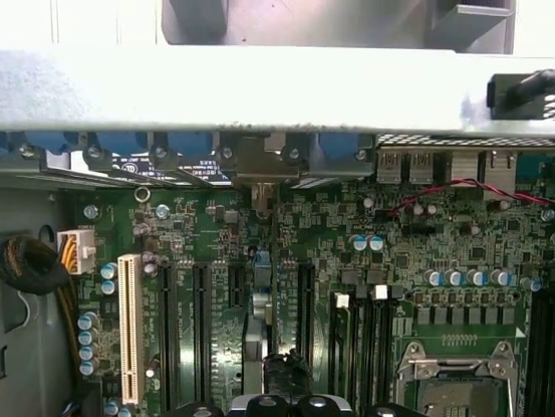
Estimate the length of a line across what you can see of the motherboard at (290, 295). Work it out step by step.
True size ~ 27.3 cm
Endpoints: (79, 289), (532, 304)
Apparent size = sqrt((532 - 79)**2 + (304 - 289)**2) = 453 px
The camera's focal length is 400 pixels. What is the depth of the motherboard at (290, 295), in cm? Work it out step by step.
Depth = focal length * true size / apparent size = 400 * 27.3 / 453 = 24.1 cm
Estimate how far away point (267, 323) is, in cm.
17.3
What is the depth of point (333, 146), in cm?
11.3
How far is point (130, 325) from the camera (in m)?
0.226
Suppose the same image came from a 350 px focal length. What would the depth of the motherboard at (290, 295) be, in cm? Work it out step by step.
Depth = focal length * true size / apparent size = 350 * 27.3 / 453 = 21.1 cm
